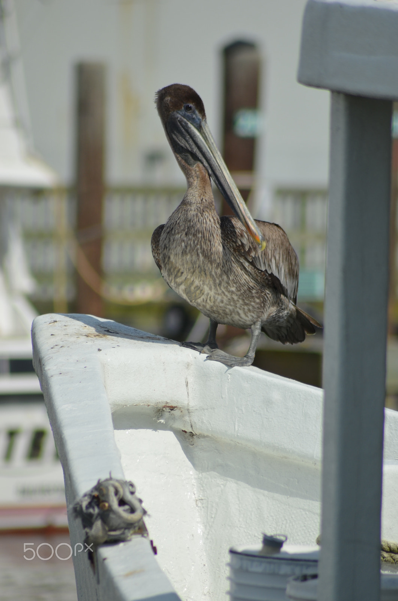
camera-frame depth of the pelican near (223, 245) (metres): 2.2
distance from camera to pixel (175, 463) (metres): 1.9
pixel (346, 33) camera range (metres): 1.2
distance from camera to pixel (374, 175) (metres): 1.2
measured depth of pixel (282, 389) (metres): 1.9
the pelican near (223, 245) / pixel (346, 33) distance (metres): 1.0
